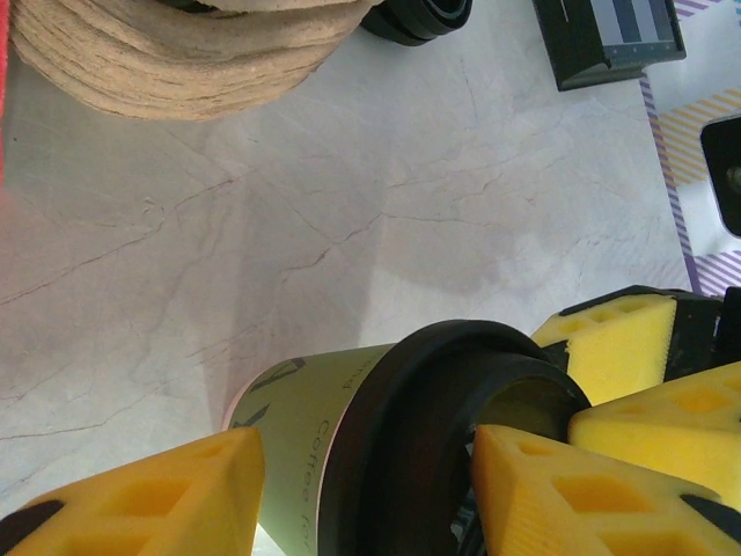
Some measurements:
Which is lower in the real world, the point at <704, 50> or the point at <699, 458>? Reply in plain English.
The point at <704, 50> is lower.

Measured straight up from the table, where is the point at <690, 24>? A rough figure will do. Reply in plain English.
It's 3 cm up.

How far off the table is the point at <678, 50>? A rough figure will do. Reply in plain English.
It's 4 cm up.

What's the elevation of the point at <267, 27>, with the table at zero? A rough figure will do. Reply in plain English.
It's 9 cm up.

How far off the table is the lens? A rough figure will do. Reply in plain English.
The camera is at 19 cm.

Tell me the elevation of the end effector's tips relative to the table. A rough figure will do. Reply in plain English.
I'd estimate 11 cm.

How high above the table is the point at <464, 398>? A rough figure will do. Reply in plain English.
It's 12 cm up.

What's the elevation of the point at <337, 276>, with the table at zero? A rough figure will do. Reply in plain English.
Its height is 0 cm.

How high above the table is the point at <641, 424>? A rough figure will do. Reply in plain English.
It's 14 cm up.

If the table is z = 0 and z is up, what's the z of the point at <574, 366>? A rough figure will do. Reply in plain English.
It's 10 cm up.

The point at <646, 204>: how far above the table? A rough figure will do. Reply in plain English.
It's 0 cm up.

